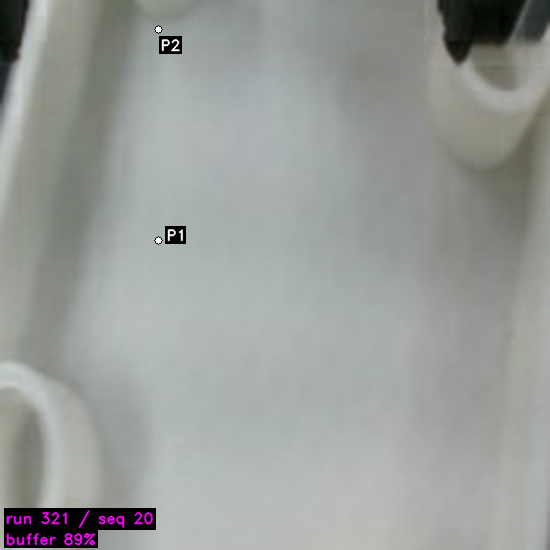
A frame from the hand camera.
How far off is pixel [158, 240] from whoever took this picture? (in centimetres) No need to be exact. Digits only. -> 18
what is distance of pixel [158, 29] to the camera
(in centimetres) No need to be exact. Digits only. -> 19
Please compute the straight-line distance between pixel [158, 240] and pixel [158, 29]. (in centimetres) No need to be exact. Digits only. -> 5
